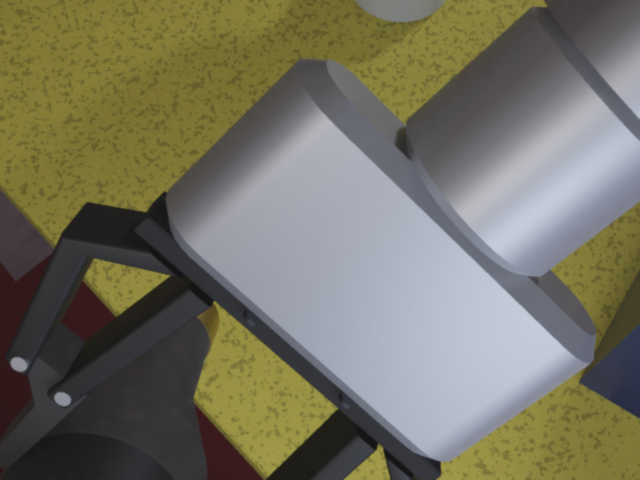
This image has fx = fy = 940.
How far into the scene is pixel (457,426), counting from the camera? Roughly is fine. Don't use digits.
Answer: Two hundred forty-two millimetres
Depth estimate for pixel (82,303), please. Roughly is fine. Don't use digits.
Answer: One thousand five hundred fifteen millimetres
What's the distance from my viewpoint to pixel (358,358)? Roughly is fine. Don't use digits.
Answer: Two hundred thirty-six millimetres
